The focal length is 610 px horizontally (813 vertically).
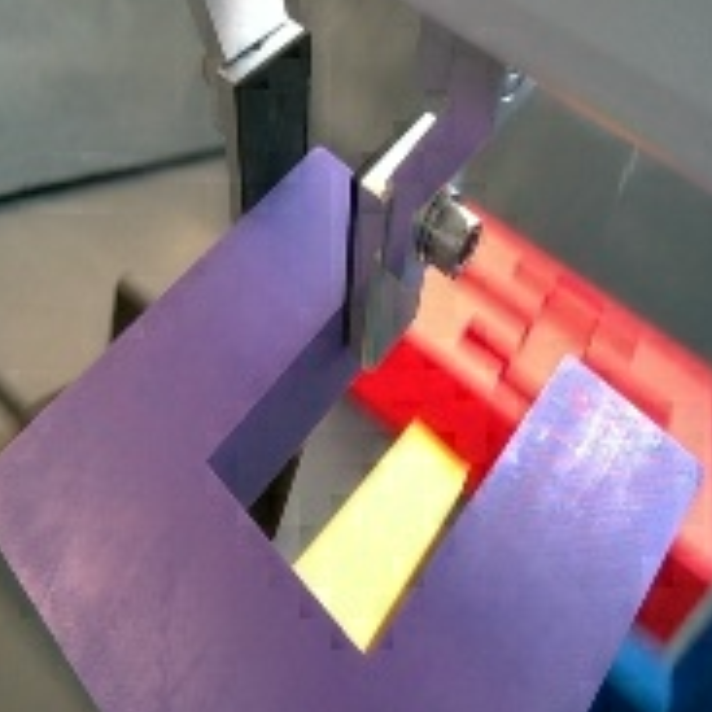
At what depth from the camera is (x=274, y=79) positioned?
18.6cm

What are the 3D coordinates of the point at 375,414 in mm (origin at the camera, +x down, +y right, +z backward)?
(29, 12, -400)

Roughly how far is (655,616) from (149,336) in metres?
0.307

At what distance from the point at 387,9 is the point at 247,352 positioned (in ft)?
1.843

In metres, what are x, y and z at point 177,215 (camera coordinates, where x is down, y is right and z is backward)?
(-0.084, -0.144, -0.480)

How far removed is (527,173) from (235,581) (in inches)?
21.79

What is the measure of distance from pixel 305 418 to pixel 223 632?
0.066m

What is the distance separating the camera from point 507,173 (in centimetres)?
63.8

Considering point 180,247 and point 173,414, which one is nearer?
point 173,414

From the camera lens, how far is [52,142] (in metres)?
0.431

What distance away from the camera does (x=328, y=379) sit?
0.635 ft

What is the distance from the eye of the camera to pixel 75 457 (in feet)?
0.510

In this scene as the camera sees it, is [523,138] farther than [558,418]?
Yes

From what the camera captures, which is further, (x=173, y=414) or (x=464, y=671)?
(x=173, y=414)

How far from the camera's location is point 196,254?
17.82 inches

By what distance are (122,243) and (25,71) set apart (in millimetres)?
117

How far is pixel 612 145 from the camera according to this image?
23.67 inches

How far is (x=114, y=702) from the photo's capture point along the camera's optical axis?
0.429 ft

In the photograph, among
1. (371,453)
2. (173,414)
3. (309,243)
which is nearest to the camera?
(173,414)

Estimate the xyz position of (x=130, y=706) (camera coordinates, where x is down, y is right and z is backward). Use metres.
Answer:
(0.060, -0.051, -0.130)

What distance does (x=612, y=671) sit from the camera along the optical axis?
11.17 inches

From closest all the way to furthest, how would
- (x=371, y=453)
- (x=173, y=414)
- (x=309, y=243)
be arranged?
1. (x=173, y=414)
2. (x=309, y=243)
3. (x=371, y=453)

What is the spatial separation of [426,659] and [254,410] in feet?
0.219
